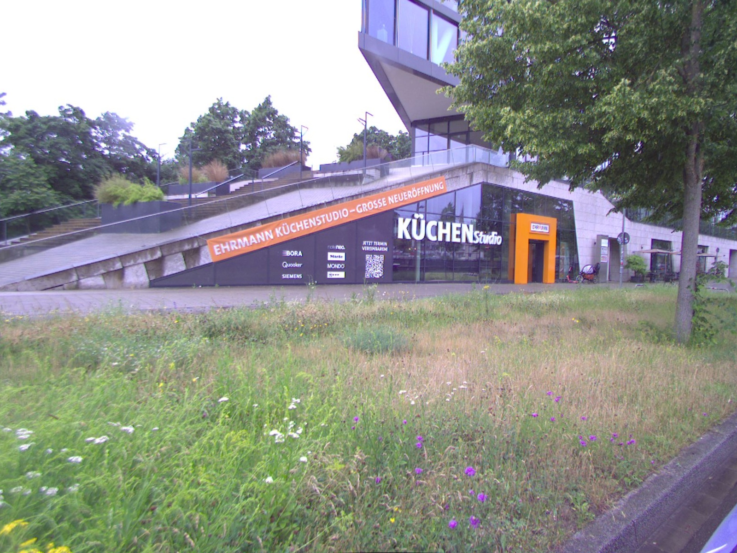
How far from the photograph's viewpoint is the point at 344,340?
6334 mm

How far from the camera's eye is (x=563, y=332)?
25.6 feet

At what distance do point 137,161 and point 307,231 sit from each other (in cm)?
3056

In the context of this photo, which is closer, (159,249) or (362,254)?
(159,249)

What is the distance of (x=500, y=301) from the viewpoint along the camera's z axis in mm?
11757

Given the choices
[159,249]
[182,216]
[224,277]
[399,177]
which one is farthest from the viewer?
[399,177]

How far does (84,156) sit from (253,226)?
2937 cm

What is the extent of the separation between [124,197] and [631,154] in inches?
724

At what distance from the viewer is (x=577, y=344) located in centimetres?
632

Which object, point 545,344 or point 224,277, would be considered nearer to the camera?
point 545,344

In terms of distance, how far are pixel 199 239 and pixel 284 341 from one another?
11191mm

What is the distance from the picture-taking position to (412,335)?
23.4 feet

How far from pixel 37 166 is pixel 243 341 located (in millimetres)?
38040

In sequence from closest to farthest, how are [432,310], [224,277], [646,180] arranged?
[646,180]
[432,310]
[224,277]

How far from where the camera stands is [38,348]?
17.5ft

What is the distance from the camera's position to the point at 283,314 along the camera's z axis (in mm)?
8341

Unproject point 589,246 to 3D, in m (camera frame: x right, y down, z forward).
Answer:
(15.98, -2.07, 32.23)

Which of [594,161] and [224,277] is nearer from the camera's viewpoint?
[594,161]

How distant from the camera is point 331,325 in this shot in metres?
7.59

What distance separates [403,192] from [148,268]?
11.2 metres

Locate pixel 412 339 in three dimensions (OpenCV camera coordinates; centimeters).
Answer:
(64, 86, 646)

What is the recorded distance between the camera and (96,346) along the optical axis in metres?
4.79

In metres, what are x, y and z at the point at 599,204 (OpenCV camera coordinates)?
(17.10, -5.13, 32.97)
